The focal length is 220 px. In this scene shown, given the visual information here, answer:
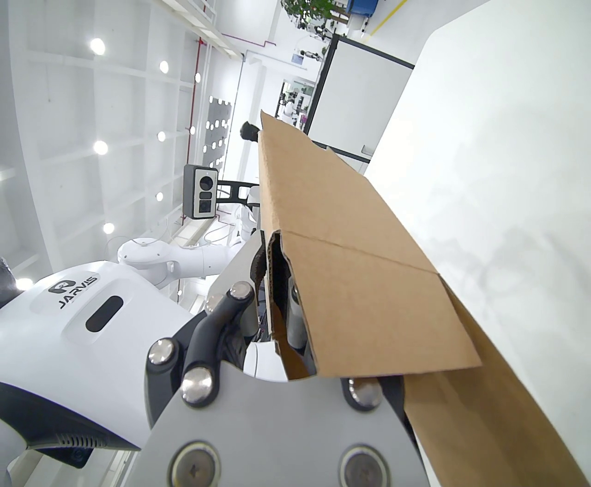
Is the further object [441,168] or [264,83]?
[264,83]

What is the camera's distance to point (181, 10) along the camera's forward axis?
4109 mm

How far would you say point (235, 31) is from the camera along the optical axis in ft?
17.95

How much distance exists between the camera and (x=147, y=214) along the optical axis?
5309mm

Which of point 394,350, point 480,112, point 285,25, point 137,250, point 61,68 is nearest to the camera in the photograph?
point 394,350

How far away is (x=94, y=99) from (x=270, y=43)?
4359mm

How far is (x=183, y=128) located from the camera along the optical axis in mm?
5933

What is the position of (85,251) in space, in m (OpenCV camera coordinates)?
(-3.759, 0.258, 4.037)

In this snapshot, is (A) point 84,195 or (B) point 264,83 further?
(B) point 264,83

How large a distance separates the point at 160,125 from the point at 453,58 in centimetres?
609.3

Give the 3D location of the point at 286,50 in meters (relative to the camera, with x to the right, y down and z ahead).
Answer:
(0.022, -4.825, 5.512)

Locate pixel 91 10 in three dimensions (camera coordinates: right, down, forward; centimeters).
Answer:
(-297.3, -349.1, 295.3)

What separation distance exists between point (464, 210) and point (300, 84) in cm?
686.0

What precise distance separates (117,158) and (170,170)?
4.829 ft

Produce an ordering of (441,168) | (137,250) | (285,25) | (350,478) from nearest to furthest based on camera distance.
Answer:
(350,478) < (441,168) < (137,250) < (285,25)

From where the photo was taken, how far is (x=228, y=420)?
0.05 metres

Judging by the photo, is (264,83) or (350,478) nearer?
(350,478)

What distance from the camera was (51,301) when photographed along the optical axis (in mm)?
303

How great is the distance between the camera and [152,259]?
0.56 metres

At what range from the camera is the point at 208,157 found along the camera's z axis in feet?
21.58

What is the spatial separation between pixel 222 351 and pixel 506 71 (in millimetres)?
464

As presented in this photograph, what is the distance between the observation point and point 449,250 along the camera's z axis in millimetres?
302

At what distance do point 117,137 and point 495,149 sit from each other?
5.49 meters
